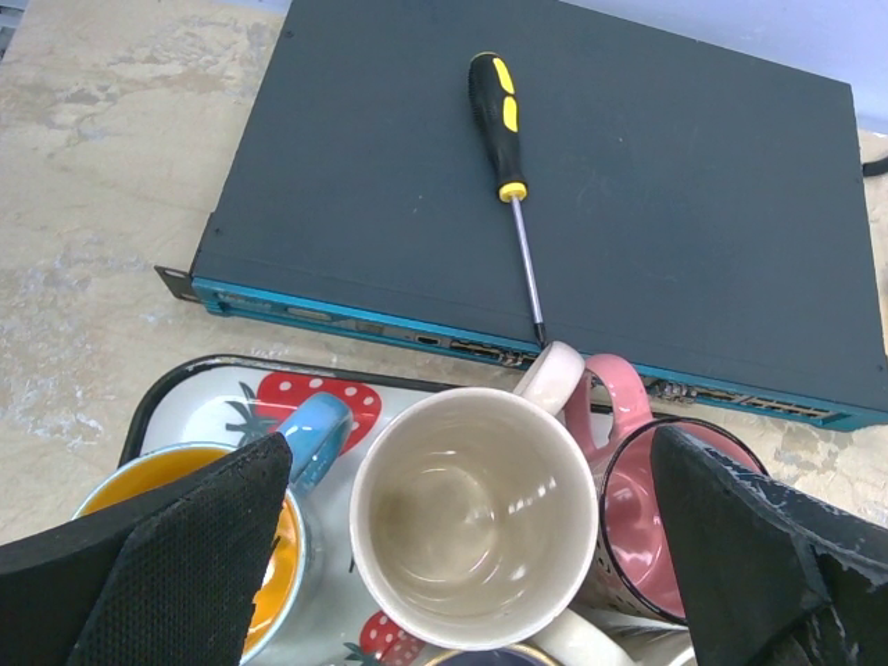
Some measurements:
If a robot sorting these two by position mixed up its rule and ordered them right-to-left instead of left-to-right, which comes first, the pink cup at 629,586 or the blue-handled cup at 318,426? The pink cup
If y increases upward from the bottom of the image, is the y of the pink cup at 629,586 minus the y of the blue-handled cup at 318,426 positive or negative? Negative
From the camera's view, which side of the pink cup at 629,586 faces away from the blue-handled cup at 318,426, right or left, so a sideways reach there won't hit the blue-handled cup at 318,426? Right
